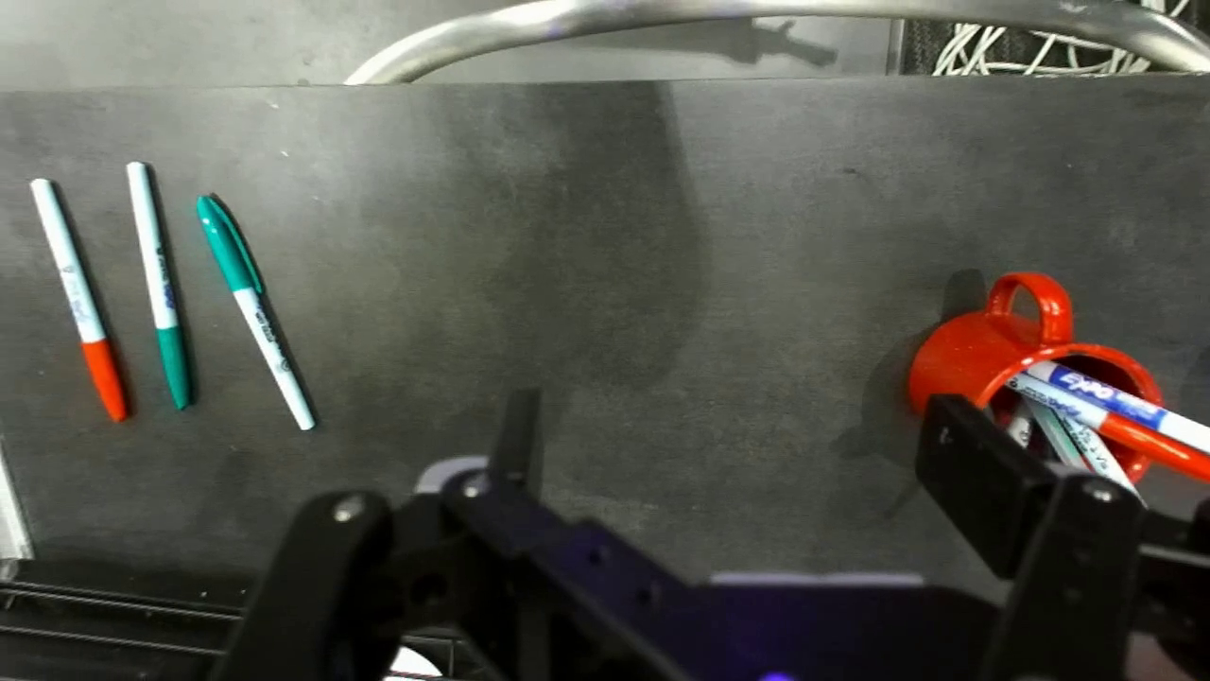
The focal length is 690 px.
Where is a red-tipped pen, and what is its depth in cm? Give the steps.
Pixel: (80, 297)
Edges: (42, 179), (120, 422)
Apparent size = √((120 − 42)² + (422 − 179)²) = 255 px
Physical size ≈ 14.1 cm
Depth = focal length × physical size / apparent size = 690 × 14.1 / 255 = 38.2 cm
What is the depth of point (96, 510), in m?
0.434
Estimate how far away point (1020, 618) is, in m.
0.077
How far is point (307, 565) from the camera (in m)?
0.093
